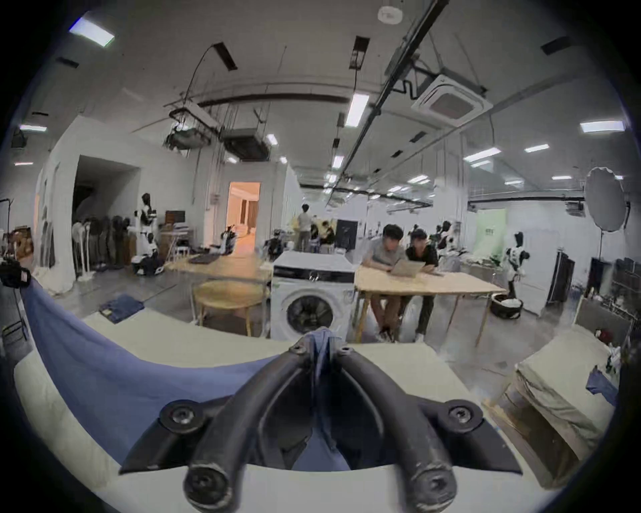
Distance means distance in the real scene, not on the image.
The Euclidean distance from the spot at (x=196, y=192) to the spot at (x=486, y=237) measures 8.18 meters.
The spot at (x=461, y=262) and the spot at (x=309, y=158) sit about 7.08 meters from each other.
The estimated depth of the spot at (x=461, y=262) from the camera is 3.54 meters.
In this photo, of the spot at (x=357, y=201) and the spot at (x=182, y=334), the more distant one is the spot at (x=357, y=201).
